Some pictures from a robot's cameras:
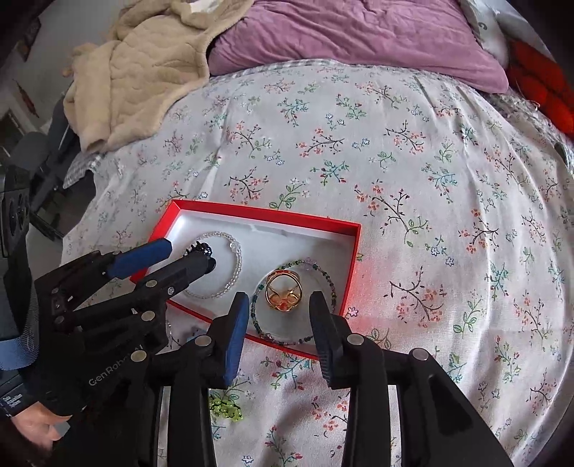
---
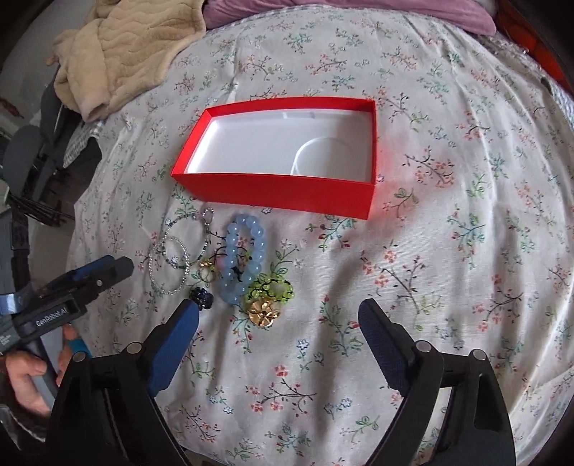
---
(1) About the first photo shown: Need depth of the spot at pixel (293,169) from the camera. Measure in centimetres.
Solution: 25.0cm
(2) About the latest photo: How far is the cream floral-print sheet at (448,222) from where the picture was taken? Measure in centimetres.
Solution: 15.3cm
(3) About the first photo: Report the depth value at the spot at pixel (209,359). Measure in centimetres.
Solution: 6.9cm
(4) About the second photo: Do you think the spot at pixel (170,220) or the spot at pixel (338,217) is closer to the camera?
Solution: The spot at pixel (338,217)
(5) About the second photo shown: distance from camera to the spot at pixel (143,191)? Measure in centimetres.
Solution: 26.2cm
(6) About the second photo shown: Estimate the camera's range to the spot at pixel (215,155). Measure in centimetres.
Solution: 19.9cm
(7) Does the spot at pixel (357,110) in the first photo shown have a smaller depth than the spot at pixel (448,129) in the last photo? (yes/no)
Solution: No
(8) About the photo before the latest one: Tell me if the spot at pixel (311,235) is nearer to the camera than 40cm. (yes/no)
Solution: Yes
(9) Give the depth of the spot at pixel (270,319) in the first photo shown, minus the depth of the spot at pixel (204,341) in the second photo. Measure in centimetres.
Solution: -4.5cm
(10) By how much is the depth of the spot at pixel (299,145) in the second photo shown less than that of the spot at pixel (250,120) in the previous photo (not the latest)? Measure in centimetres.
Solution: 11.9cm
